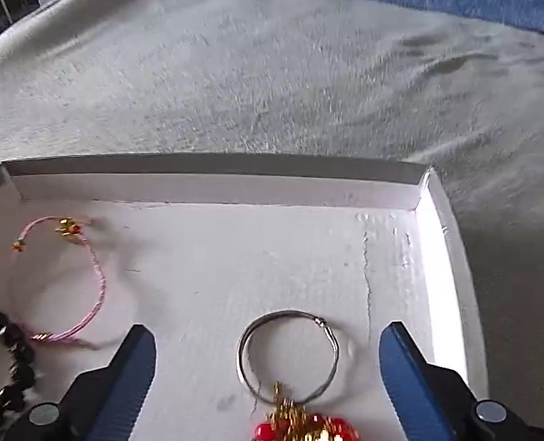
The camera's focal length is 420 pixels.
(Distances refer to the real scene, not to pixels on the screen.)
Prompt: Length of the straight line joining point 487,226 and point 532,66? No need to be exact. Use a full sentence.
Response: The direct distance between point 487,226 and point 532,66 works out to 318mm.

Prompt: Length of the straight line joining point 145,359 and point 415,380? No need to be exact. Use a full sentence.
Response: The direct distance between point 145,359 and point 415,380 works out to 70mm.

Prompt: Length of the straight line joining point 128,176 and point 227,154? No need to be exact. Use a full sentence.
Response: The direct distance between point 128,176 and point 227,154 works out to 67mm.

